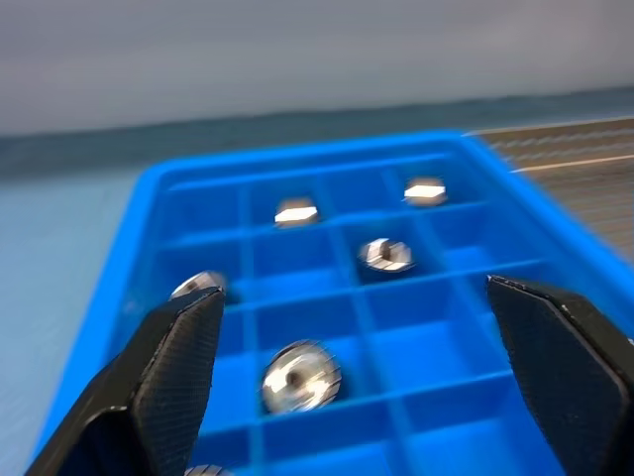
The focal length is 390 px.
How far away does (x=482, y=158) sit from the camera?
0.251m

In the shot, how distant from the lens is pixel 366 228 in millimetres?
234

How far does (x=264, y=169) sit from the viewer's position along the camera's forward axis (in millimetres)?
252

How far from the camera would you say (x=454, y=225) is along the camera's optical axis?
0.246m

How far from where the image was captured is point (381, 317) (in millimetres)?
207

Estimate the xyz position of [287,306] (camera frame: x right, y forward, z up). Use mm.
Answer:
(-15, 191, -32)

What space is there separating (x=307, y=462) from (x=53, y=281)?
0.203 meters

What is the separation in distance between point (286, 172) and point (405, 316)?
118 mm

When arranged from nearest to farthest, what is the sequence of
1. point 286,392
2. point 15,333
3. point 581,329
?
1. point 581,329
2. point 286,392
3. point 15,333

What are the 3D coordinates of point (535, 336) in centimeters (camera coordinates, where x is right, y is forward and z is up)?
(4.5, 8.1, -2.0)

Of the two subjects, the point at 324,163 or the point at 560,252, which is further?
the point at 324,163

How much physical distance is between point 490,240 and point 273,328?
0.479 ft

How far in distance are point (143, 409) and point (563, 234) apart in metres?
0.202

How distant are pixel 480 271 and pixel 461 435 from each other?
0.081m

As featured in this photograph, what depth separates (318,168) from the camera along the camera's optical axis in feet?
0.845

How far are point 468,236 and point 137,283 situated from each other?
0.644 feet

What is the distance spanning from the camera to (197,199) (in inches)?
9.88

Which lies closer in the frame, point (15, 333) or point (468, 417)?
point (468, 417)

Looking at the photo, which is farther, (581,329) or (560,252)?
(560,252)

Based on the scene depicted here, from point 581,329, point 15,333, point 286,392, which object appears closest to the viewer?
point 581,329

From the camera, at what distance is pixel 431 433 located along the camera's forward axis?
171 millimetres

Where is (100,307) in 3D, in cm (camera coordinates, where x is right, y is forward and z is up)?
(-9.2, 16.3, -2.8)

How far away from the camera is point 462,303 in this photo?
196mm
